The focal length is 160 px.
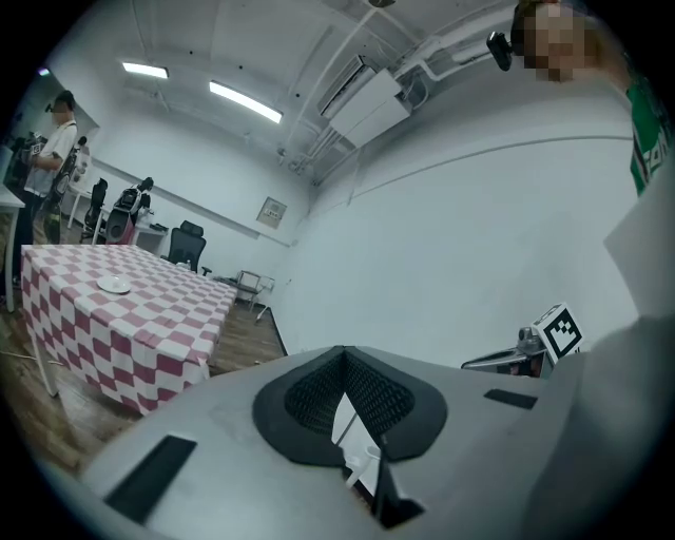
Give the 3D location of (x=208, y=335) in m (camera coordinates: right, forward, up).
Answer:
(-0.483, 0.458, -0.243)

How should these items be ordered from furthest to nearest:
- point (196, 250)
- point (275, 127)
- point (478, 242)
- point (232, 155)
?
point (232, 155)
point (275, 127)
point (196, 250)
point (478, 242)

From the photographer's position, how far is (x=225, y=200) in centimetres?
254.9

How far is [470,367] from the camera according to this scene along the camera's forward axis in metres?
0.181

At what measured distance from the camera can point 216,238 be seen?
2601 millimetres

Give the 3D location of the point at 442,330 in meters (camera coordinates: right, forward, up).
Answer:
(0.458, 0.625, -0.277)

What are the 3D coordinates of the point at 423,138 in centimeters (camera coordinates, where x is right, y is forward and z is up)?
(78.6, 116.8, 125.0)

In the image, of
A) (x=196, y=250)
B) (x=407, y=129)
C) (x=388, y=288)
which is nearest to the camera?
(x=388, y=288)

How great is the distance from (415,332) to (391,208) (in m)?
0.956

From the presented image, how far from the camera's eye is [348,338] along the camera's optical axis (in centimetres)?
108.5

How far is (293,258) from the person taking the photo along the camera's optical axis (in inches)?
116.83

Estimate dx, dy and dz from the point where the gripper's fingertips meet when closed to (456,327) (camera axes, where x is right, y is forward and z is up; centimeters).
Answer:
(49.1, 47.2, -19.9)

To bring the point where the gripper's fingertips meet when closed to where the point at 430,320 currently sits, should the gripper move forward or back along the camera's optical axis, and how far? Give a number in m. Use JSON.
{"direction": "forward", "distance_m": 0.581}

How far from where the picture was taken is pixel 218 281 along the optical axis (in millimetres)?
2513

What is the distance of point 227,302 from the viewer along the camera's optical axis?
84.2 cm

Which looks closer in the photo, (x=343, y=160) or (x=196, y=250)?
(x=196, y=250)

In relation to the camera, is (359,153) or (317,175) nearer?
(359,153)

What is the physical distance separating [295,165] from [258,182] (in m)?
0.857

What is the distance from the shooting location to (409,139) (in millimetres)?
1346

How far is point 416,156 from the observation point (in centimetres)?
117.2

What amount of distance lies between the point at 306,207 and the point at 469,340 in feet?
11.801

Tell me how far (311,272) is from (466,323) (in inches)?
68.70

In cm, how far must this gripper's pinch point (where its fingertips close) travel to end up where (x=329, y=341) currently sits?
125.0

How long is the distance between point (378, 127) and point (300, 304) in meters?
2.301

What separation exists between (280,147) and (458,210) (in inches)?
130.80

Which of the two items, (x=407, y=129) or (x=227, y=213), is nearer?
(x=407, y=129)

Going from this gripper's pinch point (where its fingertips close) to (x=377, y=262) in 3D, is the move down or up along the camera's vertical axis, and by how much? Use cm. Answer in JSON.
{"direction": "up", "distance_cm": 10.7}
